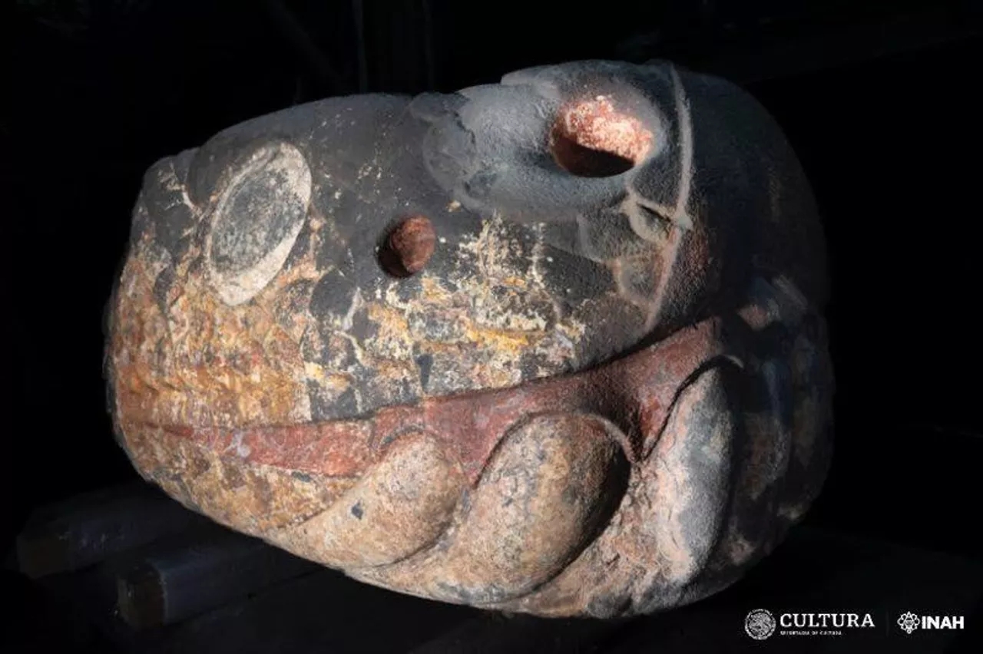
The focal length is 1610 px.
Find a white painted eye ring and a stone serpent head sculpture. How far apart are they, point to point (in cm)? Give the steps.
White painted eye ring: pixel (256, 221), depth: about 346.3 cm
Stone serpent head sculpture: pixel (491, 336), depth: about 312.6 cm
Offset in the image plane: about 56.0 cm
Depth offset = 346.3 - 312.6 = 33.7 cm
Distance = sqrt(offset in the image plane^2 + depth offset^2) = sqrt(56.0^2 + 33.7^2) = 65.4 cm
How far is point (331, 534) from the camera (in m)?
3.38
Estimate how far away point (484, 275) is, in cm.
313.9
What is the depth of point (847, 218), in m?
4.97
